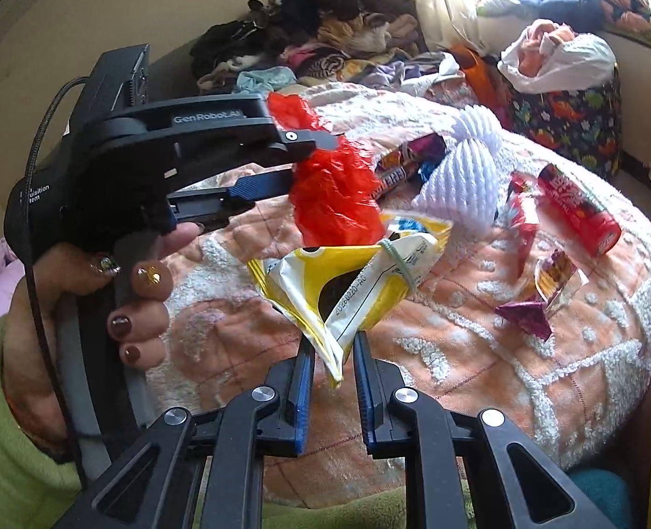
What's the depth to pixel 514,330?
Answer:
13.5 cm
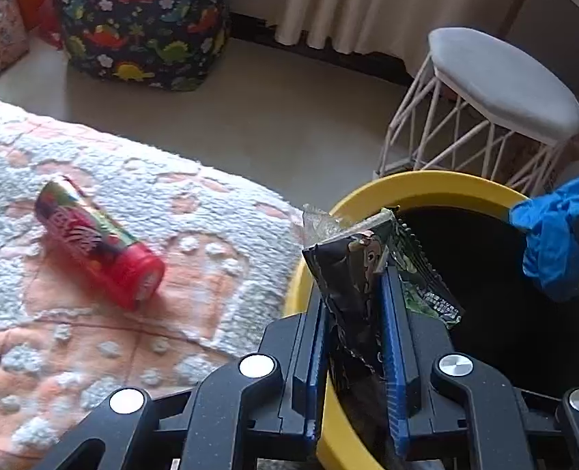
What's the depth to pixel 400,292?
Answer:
10.2 cm
